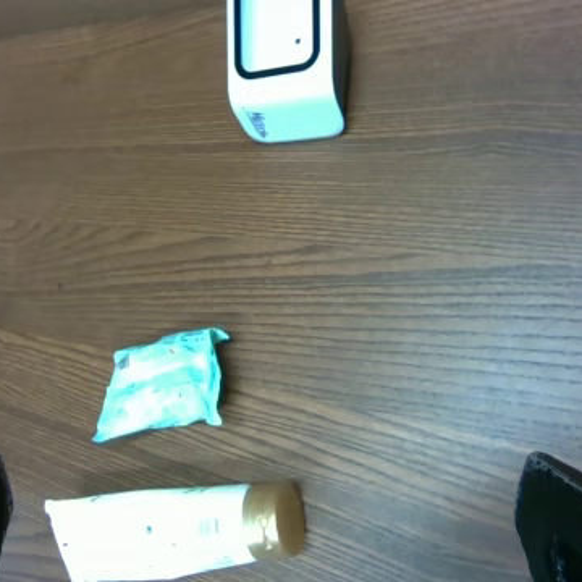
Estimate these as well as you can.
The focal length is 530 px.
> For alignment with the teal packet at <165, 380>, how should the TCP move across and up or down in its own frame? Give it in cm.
left by 7.7, down by 16.9
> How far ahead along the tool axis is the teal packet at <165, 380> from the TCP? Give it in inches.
10.9
